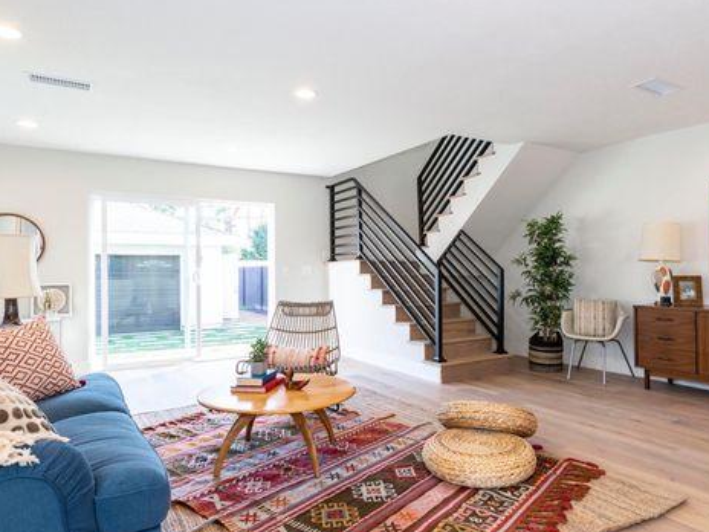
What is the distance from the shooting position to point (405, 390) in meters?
4.70

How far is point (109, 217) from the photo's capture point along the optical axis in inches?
237

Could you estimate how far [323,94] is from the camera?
3.77m

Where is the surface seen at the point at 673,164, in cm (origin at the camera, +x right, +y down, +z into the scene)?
(315, -100, 475)

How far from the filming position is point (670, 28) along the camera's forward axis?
268 centimetres

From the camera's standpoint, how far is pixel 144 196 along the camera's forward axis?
20.2ft

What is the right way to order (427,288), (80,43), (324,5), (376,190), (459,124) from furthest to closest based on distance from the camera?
(376,190), (427,288), (459,124), (80,43), (324,5)

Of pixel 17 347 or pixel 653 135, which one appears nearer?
pixel 17 347

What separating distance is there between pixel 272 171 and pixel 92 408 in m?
4.78

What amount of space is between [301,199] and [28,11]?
4.66 meters

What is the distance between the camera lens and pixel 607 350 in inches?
208

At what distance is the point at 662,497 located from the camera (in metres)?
2.39

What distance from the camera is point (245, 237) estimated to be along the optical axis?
6.90 meters

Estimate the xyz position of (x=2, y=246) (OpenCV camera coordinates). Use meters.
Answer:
(-2.16, -0.12, 3.18)

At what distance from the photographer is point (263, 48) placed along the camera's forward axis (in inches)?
118

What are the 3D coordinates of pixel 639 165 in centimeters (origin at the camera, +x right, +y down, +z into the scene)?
(297, -104, 503)

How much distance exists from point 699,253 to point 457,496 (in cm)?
370

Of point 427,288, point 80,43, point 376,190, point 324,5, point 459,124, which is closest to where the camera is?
point 324,5

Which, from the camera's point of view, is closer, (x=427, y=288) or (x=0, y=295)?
(x=0, y=295)

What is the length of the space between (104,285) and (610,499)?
220 inches

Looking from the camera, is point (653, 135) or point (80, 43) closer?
point (80, 43)

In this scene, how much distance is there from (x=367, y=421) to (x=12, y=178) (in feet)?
15.0

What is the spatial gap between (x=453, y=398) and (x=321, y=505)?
2.25m
